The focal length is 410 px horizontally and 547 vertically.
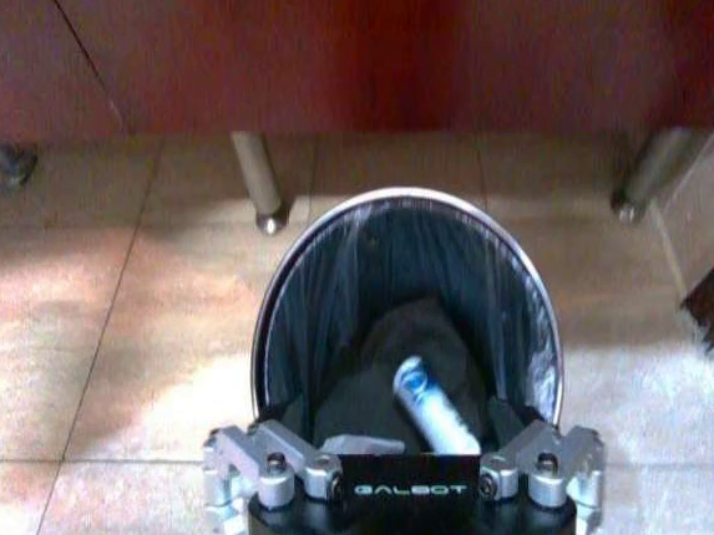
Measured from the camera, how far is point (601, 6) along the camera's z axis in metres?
0.397

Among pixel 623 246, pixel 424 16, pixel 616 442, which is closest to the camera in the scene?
pixel 424 16

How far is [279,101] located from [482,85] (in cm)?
23.5

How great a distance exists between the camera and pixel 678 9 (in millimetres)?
400

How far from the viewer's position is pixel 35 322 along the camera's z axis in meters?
0.684

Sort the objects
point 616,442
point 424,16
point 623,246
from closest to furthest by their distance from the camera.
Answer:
point 424,16, point 616,442, point 623,246

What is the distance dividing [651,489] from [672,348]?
0.174 m

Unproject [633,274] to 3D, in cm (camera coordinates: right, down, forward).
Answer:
(45.4, 0.8, 64.3)

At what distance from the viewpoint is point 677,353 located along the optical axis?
0.582 m

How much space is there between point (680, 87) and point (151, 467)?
0.762 m

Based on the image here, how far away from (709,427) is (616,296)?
0.582ft

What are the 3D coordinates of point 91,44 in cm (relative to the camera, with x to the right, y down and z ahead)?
(-28.0, -17.7, 44.6)

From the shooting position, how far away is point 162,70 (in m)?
0.463

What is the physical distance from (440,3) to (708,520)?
0.573 metres

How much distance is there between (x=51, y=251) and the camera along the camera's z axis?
2.448 ft

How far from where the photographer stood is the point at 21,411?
0.619m

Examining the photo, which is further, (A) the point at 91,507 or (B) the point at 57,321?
(B) the point at 57,321

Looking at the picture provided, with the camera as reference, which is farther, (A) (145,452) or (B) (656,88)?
(A) (145,452)

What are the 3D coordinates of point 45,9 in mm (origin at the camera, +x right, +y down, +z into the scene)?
(-310, -193, 424)

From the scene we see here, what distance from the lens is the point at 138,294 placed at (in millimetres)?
695

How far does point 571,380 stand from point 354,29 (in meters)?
0.468

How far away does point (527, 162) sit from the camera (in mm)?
759

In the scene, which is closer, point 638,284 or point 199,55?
point 199,55
